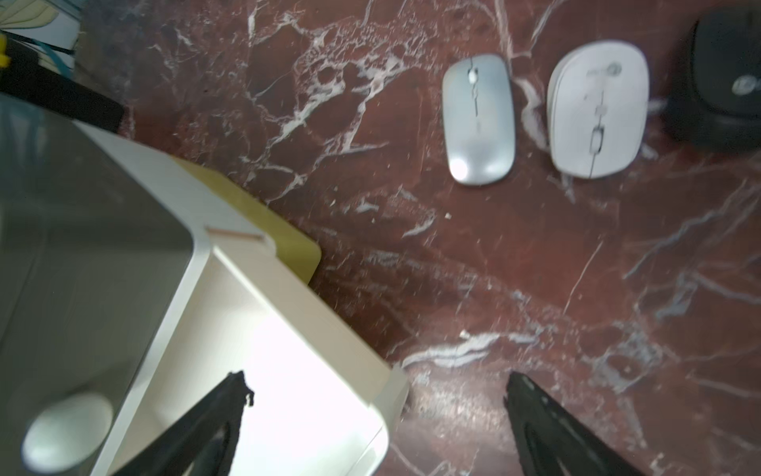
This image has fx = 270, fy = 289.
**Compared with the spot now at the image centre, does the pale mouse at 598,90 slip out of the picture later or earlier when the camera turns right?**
later

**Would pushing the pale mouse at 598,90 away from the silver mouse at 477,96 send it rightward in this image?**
yes

